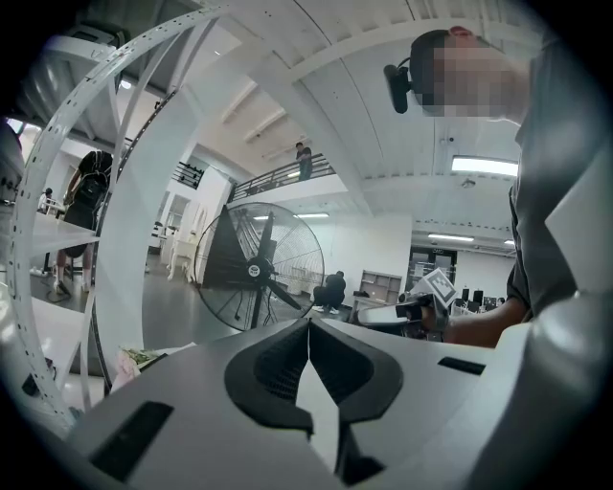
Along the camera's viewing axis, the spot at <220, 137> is 4.2 m out.
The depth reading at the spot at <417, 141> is 1.3 m.
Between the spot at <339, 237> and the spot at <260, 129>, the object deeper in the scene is the spot at <260, 129>.
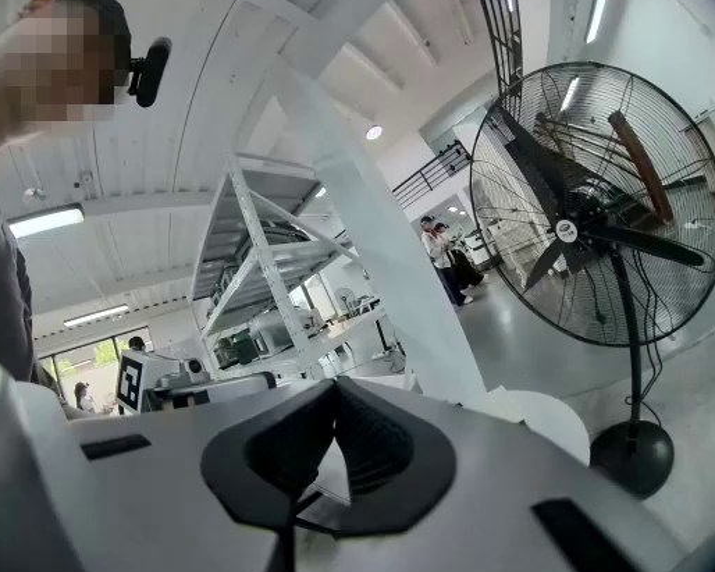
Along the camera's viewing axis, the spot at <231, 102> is 1.1 m out.
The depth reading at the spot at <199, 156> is 1.4 m.
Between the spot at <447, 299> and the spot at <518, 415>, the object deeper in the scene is the spot at <447, 299>.
